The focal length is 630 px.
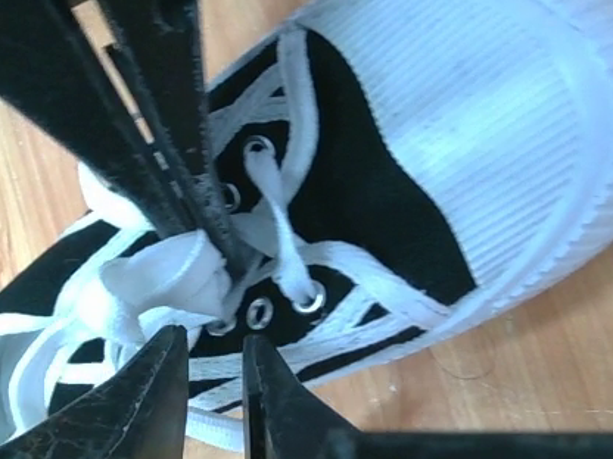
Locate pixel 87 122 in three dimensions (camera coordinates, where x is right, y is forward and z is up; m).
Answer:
(-0.041, 0.114, 0.020)

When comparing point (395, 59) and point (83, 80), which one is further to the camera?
point (395, 59)

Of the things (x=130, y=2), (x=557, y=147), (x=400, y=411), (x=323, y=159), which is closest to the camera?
(x=130, y=2)

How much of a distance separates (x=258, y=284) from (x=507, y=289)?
59 millimetres

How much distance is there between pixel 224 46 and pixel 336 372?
4.70 inches

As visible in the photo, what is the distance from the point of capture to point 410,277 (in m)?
0.141

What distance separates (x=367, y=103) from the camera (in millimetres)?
146

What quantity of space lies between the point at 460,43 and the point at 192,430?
0.365 feet

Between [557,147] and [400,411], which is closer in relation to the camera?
[557,147]

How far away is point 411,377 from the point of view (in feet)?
0.622

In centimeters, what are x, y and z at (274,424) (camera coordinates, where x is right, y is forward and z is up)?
(-0.5, 8.7, -2.7)

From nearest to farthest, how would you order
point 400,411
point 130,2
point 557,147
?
point 130,2 → point 557,147 → point 400,411

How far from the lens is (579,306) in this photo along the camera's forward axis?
0.165 m

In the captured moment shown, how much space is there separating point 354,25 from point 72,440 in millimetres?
108

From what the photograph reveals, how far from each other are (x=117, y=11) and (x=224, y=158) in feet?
0.223

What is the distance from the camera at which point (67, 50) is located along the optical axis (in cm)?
10.2

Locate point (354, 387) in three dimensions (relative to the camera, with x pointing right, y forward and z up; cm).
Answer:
(1.5, 20.0, -5.0)

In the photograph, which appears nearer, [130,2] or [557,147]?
[130,2]

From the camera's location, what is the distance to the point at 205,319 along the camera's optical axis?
0.152m

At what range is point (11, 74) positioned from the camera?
0.099 metres

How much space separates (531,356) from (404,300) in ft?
0.171

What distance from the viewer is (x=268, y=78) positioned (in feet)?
0.525

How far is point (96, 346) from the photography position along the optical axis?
0.167m
